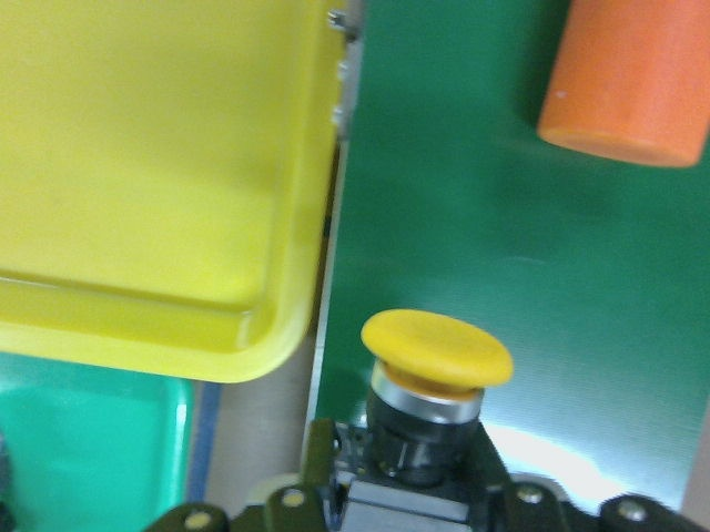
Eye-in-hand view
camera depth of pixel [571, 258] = 184 mm
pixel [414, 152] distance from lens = 175 mm
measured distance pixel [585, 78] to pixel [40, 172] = 228 mm
